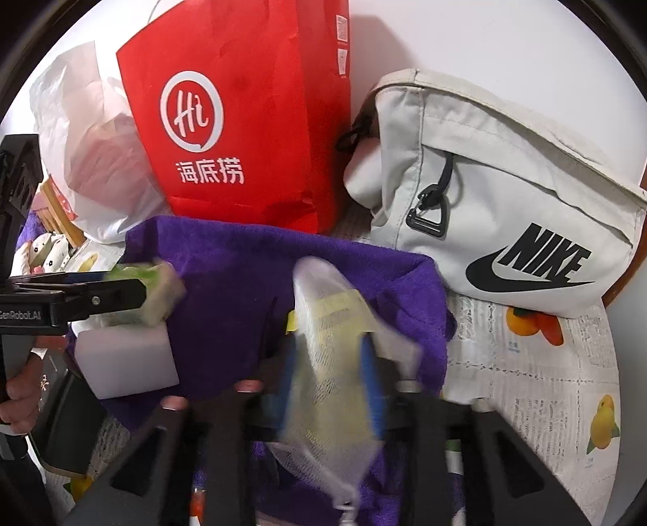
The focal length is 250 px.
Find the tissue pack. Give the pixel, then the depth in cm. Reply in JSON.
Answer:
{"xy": [156, 296], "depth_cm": 15.4}

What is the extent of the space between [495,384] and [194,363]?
9.78 inches

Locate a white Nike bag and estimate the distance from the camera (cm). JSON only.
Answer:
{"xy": [506, 211], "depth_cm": 14.0}

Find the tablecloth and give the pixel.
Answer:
(547,385)

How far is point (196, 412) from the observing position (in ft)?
0.218

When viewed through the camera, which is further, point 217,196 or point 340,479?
point 217,196

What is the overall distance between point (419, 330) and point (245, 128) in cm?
19.9

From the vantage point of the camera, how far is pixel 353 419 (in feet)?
0.346

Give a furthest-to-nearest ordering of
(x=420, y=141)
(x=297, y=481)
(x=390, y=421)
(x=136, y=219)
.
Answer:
(x=136, y=219) > (x=420, y=141) > (x=297, y=481) > (x=390, y=421)

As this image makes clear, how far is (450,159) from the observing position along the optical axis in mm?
150

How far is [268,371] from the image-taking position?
8.8cm

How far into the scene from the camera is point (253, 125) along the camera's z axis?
6.71 inches

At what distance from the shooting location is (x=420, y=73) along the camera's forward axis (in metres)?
0.128

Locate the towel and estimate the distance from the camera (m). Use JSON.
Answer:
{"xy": [251, 283], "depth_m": 0.228}

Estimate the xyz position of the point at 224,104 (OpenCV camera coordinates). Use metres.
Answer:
(-0.079, -0.128, 0.160)

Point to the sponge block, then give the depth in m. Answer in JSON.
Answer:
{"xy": [126, 359], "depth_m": 0.120}

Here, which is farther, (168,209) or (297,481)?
(168,209)

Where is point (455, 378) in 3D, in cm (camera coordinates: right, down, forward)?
(10.2, 8.9, 15.9)

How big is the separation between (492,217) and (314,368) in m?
0.156

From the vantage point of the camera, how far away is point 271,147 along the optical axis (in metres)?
0.181

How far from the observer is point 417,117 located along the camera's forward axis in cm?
14.9

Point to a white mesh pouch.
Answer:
(336, 355)

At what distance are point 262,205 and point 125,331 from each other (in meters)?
0.162
